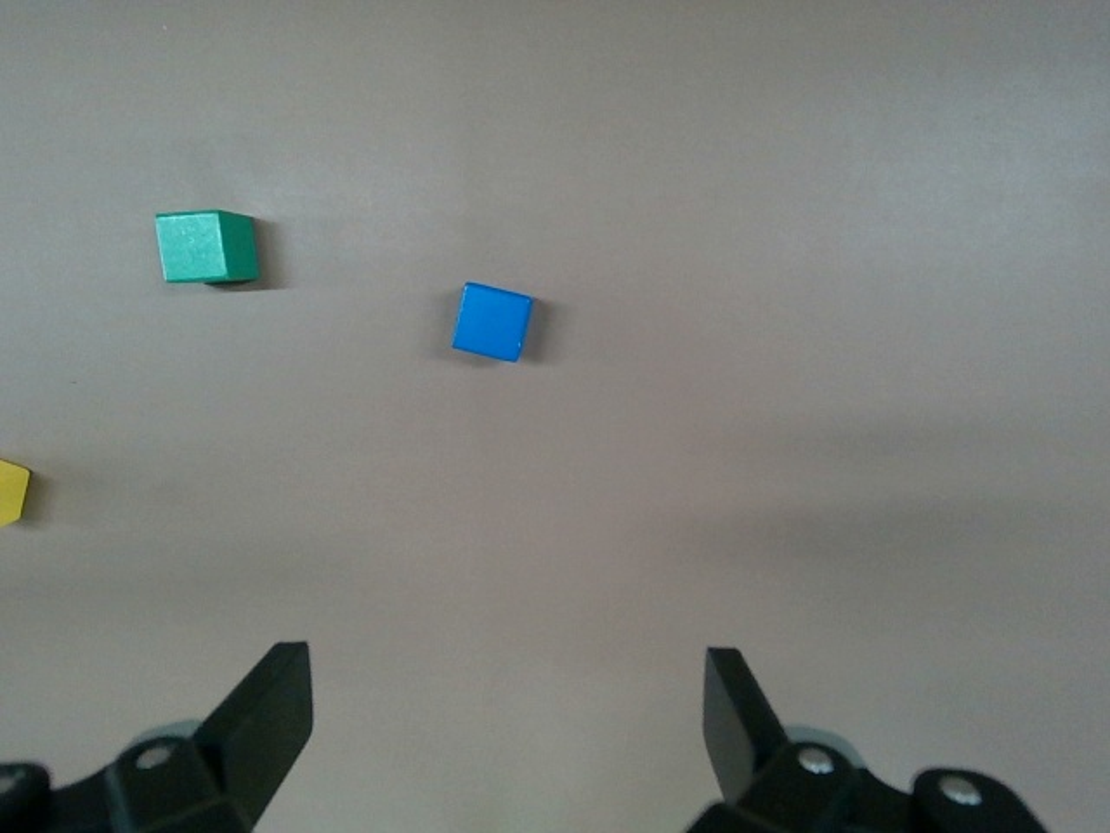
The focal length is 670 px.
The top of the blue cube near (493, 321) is 2.9 in above the table.
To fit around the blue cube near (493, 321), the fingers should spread 1.9 in.
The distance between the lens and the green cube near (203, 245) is 19.2 in.
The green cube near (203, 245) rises 1.8 in from the table.
